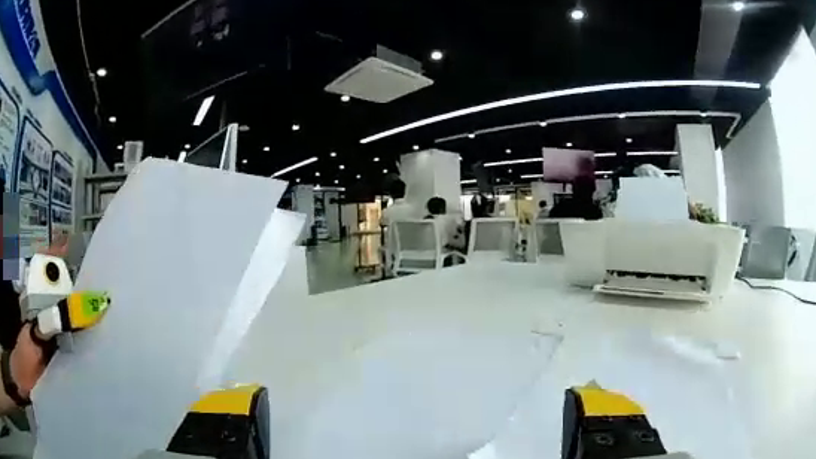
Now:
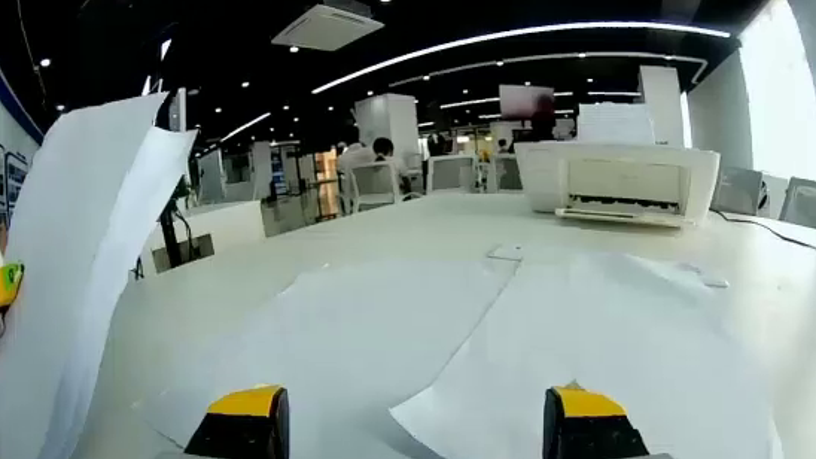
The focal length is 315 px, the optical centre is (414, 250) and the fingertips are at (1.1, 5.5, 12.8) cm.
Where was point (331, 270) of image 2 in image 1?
[393, 336]
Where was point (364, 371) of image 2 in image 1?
[436, 425]
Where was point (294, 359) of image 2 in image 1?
[371, 411]
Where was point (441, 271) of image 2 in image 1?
[493, 345]
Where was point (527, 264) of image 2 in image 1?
[569, 340]
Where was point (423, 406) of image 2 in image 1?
[488, 453]
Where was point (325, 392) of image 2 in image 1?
[404, 439]
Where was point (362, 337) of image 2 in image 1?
[431, 398]
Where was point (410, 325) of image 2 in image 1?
[471, 391]
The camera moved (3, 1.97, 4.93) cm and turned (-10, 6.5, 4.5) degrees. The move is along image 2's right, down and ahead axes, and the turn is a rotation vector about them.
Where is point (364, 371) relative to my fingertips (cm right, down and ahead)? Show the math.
Match in image 1: (436, 425)
Lens distortion: too large to triangulate
Depth by eye ≈ 17.4 cm
Right of the camera ≈ -3.0 cm
Down from the camera ≈ 7.1 cm
Offset = (right, down, depth) - fingertips = (-3.0, 7.1, 17.4) - (1.1, 5.5, 12.8) = (-4.1, 1.6, 4.6) cm
Would closing now pinch that exact spot? no
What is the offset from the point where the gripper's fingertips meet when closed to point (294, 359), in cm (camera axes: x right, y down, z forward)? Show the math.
Match in image 1: (371, 411)
Lens distortion: too large to triangulate
Depth by eye ≈ 18.7 cm
Right of the camera ≈ -7.9 cm
Down from the camera ≈ 7.2 cm
Offset = (right, down, depth) - fingertips = (-7.9, 7.2, 18.7) - (1.1, 5.5, 12.8) = (-9.0, 1.7, 5.9) cm
Would closing now pinch that exact spot? no
